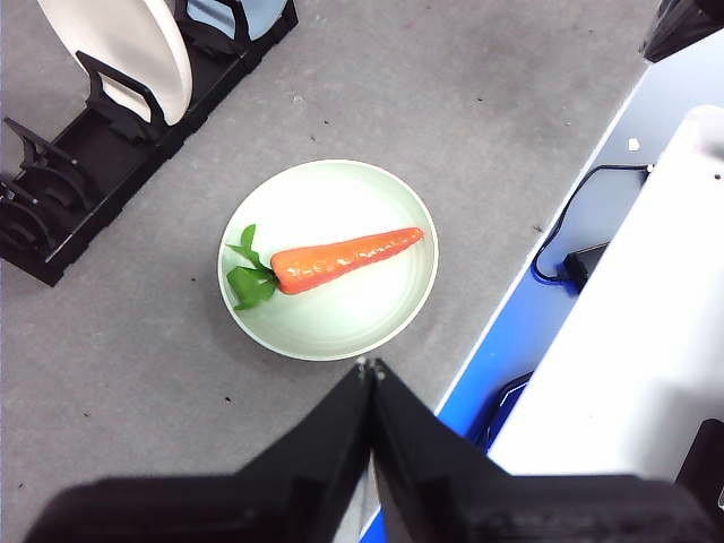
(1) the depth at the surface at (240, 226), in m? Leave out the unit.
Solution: 0.489
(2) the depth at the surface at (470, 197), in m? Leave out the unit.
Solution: 0.502
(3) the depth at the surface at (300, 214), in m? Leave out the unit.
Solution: 0.500
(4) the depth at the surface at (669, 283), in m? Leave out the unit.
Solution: 0.427
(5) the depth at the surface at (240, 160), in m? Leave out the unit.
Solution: 0.546
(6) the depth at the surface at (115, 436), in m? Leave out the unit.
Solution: 0.440
